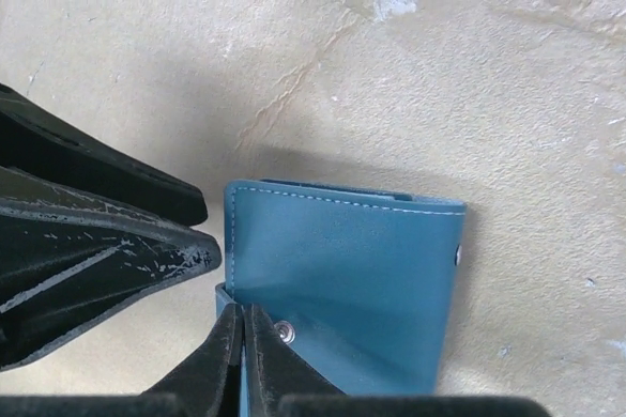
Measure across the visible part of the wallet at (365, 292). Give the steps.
True span ≈ 7.4 cm
Edge pixels: (224, 277), (450, 301)
Span in the image = sqrt((450 - 224)^2 + (301 - 277)^2) = 227 px
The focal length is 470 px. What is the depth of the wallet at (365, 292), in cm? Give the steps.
Distance = focal length * true span / span in the image = 470 * 7.4 / 227 = 15.3 cm
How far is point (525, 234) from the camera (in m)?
0.14
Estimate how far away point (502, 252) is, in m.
0.14
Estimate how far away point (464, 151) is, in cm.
13.9
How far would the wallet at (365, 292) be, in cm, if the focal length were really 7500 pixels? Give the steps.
Distance = focal length * true span / span in the image = 7500 * 7.4 / 227 = 244.5 cm
